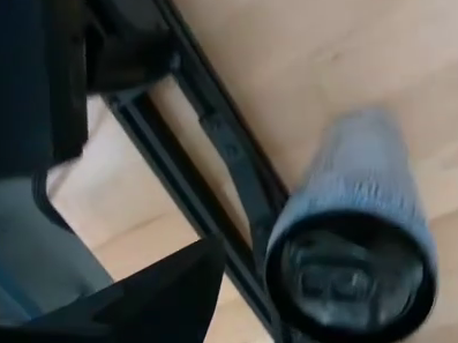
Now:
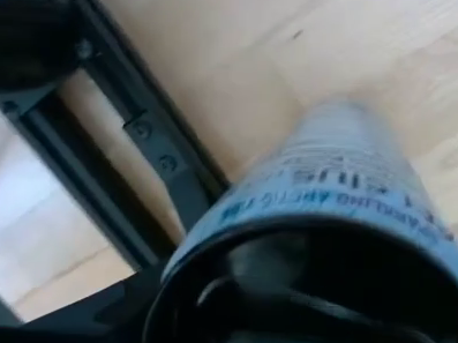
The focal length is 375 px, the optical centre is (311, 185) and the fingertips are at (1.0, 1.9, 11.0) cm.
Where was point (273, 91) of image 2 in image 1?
[313, 98]
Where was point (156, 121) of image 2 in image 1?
[223, 118]
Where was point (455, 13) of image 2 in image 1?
out of view
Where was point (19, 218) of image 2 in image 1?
[107, 182]
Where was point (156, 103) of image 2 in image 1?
[224, 104]
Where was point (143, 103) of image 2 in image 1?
[214, 103]
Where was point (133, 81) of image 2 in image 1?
[208, 87]
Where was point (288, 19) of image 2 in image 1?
[330, 44]
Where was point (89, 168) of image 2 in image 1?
[167, 148]
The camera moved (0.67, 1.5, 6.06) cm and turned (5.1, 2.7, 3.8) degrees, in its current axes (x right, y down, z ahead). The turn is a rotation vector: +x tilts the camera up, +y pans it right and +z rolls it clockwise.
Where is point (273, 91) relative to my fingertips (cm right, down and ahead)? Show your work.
In image 1: (313, 98)
Lens distortion: small
Corrected for the turn = (313, 98) rotated by (-5.1, -2.7, -3.8) degrees = (291, 133)
Disparity in y = 133 - 91 = 42 px
Pixels from centre = 133 - 185 = -52 px
Depth = (focal length · move down - pixels from centre · move ahead) / disparity = (375 · 1.5 - (-52) · 6.06) / 42 = (562.5 - (-315.12)) / 42 = 877.62 / 42 = 20.9 cm
Right of the camera = (x - centre x) · depth / focal length = (273 - 311) · 20.9 / 375 = -2.1 cm
Down from the camera = (y - centre y) · depth / focal length = (91 - 185) · 20.9 / 375 = -5.2 cm
From the fingertips = (right, down, depth) - fingertips = (-2.1, -5.2, 20.9) - (1.0, 1.9, 11.0) = (-3.1, -7.1, 9.9) cm
Between the fingers? no
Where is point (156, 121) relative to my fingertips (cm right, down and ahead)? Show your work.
In image 1: (223, 118)
Lens distortion: small
Corrected for the turn = (223, 118) rotated by (-5.1, -2.7, -3.8) degrees = (202, 158)
Disparity in x = 202 - 156 = 46 px
Pixels from centre = 202 - 311 = -109 px
Depth = (focal length · move right - pixels from centre · move ahead) / disparity = (375 · 0.67 - (-109) · 6.06) / 46 = (251.25 - (-660.54)) / 46 = 911.79 / 46 = 19.8 cm
Right of the camera = (x - centre x) · depth / focal length = (156 - 311) · 19.8 / 375 = -8.2 cm
Down from the camera = (y - centre y) · depth / focal length = (121 - 185) · 19.8 / 375 = -3.4 cm
From the fingertips = (right, down, depth) - fingertips = (-8.2, -3.4, 19.8) - (1.0, 1.9, 11.0) = (-9.2, -5.3, 8.8) cm
Between the fingers? no
